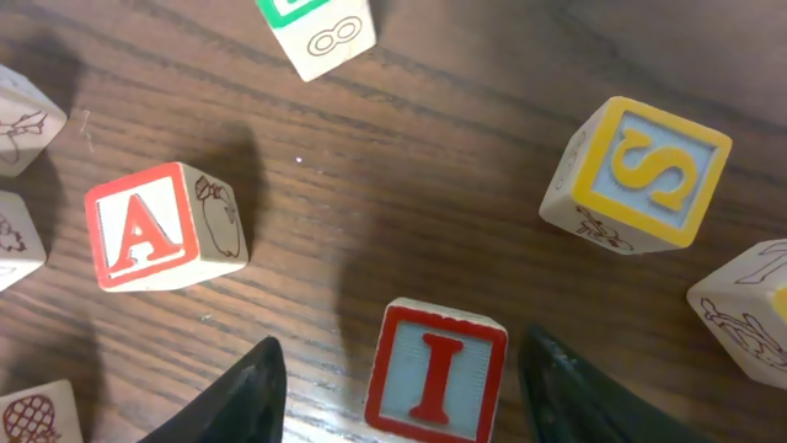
For the hand to aim right at the cube at pixel (140, 227), up or down according to its camera?
Answer:
up
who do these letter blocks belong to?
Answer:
i can't tell who owns the blocks from the photo.
In the direction the gripper is pointing, how far off is the cube at pixel (140, 227)? Measure in centimetres. Leave out the unit.
Answer:
2.3
how far sideways is the cube at pixel (140, 227) from the tool tip
Measure in centimetres. Leave out the unit. Positive means right.
Answer:
-6.6
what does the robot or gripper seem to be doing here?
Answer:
it seems to be reaching in to pick up one of the letter blocks.
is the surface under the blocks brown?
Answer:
yes, the blocks are sitting on a brown, wood-grain surface.
